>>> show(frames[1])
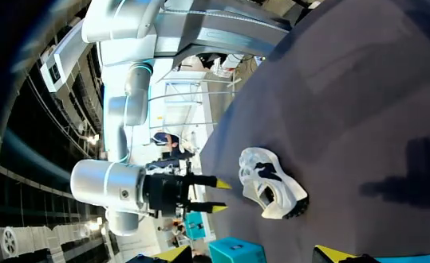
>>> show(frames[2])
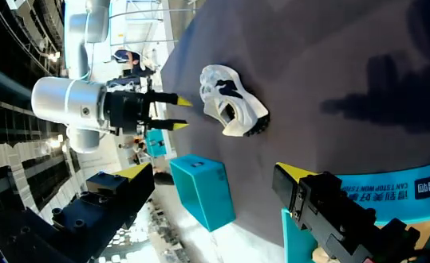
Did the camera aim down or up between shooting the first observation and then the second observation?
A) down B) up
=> A)
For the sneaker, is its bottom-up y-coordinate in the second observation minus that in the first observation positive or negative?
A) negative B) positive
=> B)
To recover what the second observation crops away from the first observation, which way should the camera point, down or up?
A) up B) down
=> A)
